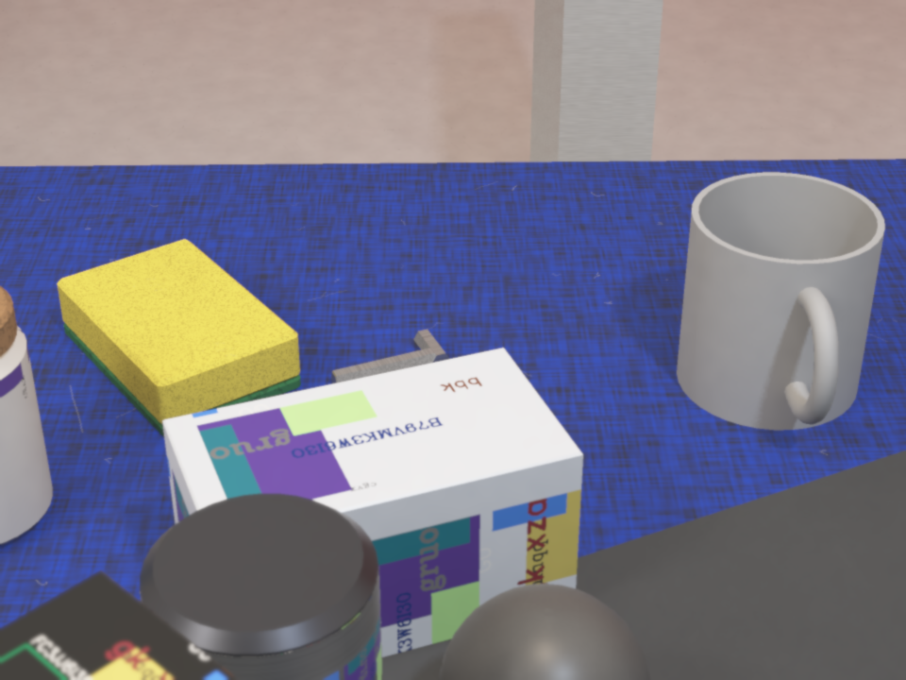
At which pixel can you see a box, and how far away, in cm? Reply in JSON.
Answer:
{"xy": [411, 478], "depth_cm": 54.6}

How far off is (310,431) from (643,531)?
6.02 inches

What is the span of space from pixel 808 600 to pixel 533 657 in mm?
161

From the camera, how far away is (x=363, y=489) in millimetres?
541

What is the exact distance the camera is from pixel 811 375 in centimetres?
68.2

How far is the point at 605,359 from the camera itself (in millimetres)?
744

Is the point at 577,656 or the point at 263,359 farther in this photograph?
the point at 263,359

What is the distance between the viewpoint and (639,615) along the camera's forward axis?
0.594m

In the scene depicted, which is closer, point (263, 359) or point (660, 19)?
point (263, 359)

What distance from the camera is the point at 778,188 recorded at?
72.1 centimetres

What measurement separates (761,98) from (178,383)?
225.6 centimetres

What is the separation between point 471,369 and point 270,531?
172 millimetres

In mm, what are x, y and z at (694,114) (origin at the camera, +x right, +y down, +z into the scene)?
(418, -390, 2735)

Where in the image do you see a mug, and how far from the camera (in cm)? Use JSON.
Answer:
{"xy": [778, 300], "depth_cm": 66.2}

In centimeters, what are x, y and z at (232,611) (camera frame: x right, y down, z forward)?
(-5.8, 7.2, 41.9)

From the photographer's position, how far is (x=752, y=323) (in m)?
0.671

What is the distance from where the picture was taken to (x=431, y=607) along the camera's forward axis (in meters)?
0.571

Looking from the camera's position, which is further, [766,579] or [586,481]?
[586,481]

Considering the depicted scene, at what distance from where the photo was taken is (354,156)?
2.601 meters
